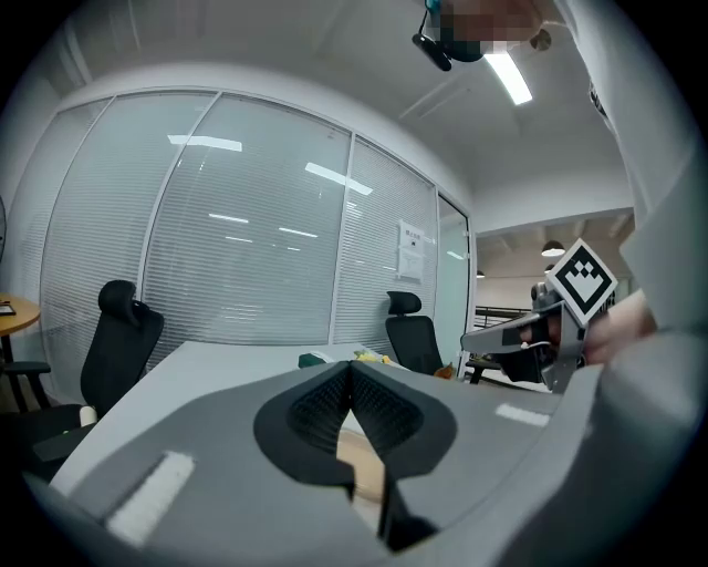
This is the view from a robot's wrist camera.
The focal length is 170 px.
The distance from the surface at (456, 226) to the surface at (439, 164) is 0.9 m.
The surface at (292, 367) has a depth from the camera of 0.6 m.
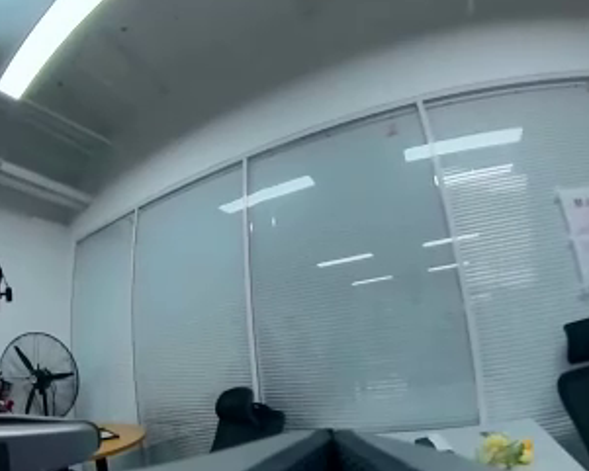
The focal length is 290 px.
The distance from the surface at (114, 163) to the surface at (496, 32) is 3.3 m.
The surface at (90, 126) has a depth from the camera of 3.1 m.
